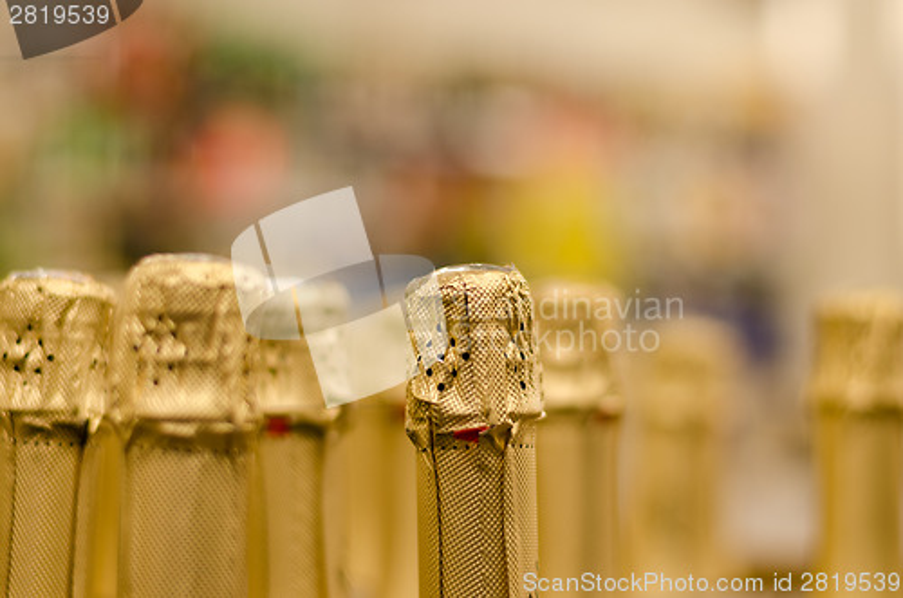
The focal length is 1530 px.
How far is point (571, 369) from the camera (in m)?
0.462
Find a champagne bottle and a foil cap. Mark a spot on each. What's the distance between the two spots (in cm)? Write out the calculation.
Champagne bottle: pixel (683, 448), depth ~ 63.8 cm
Foil cap: pixel (474, 349), depth ~ 37.6 cm
Difference in the image plane ~ 10.4 cm
Depth difference = 63.8 - 37.6 = 26.2 cm
Straight-line distance = sqrt(difference in the image plane**2 + depth difference**2) = sqrt(10.4**2 + 26.2**2) = 28.2 cm
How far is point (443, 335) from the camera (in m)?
0.378
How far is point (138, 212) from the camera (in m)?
0.813
